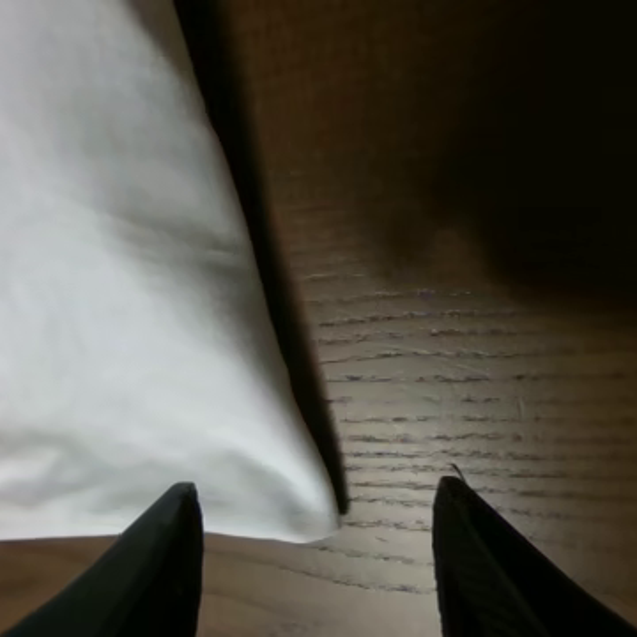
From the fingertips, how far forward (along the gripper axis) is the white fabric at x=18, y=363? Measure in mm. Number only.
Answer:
85
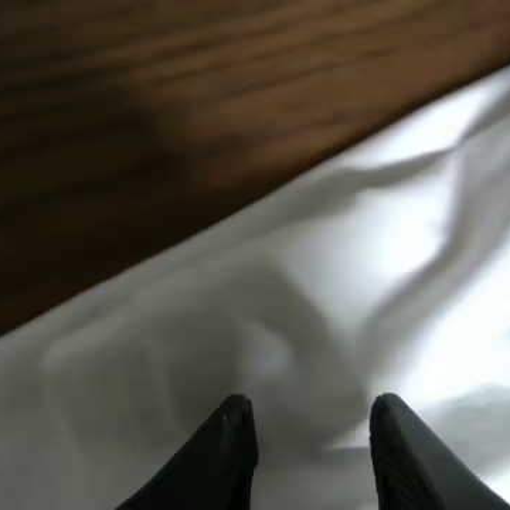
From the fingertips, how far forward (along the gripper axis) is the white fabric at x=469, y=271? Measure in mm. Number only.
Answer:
34
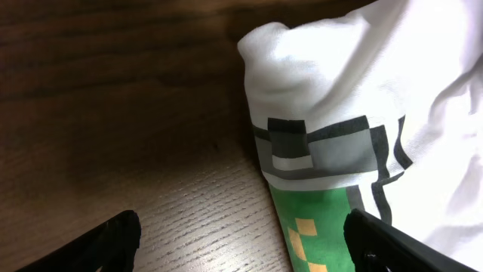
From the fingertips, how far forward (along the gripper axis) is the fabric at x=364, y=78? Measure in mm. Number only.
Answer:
53
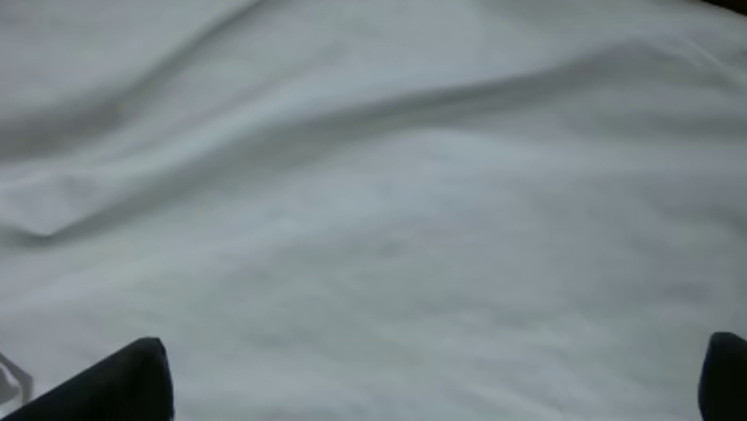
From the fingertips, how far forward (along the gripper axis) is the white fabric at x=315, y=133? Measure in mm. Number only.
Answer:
161
